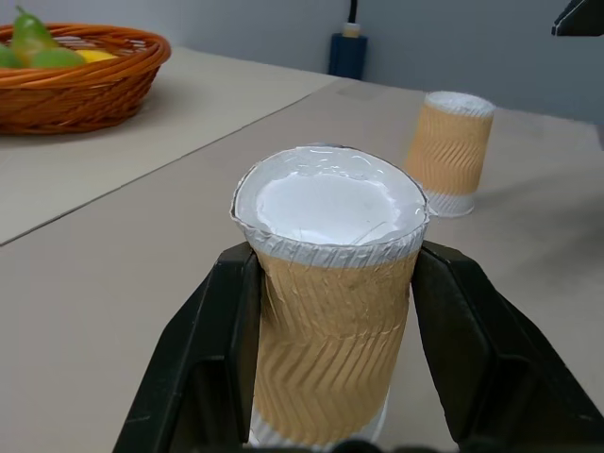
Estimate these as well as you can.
Of point (332, 84) and point (381, 234), the shallower in depth is point (381, 234).
Straight-line distance, point (262, 132) to point (361, 291): 36.9 centimetres.
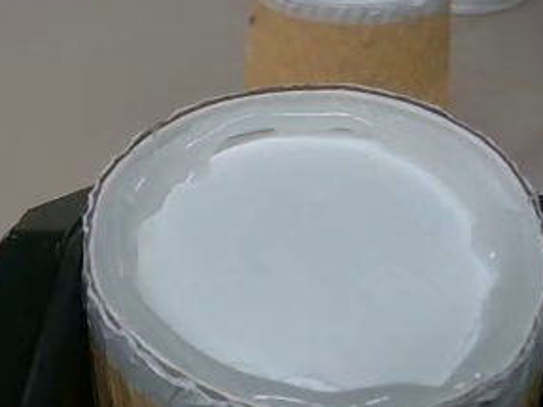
Straight-line distance, point (489, 260) to point (453, 337): 1.0 centimetres.
